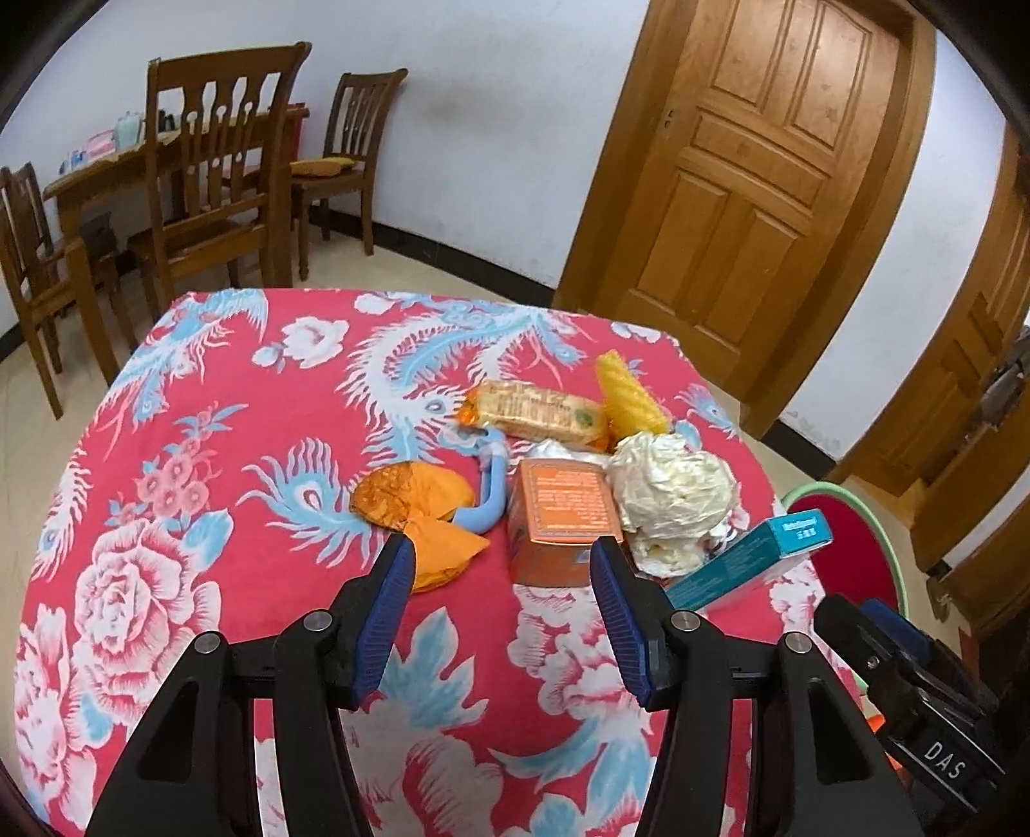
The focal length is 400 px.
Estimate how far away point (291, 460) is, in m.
0.21
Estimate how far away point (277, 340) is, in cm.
28.3
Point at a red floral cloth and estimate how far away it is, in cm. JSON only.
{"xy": [198, 510], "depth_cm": 17.2}
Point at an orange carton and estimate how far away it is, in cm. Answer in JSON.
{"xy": [559, 507], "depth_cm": 17.9}
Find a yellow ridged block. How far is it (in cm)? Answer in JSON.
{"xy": [631, 411], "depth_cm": 20.9}
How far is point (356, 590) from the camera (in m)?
0.09
